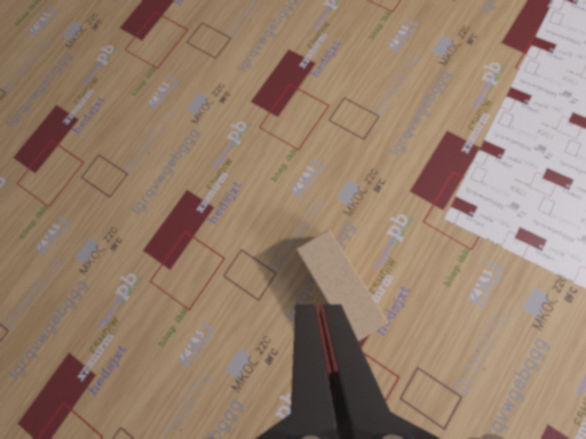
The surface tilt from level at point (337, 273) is 0°.
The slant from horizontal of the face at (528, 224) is 0°.
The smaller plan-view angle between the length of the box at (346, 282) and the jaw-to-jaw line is 60°.
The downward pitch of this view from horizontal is 77°.
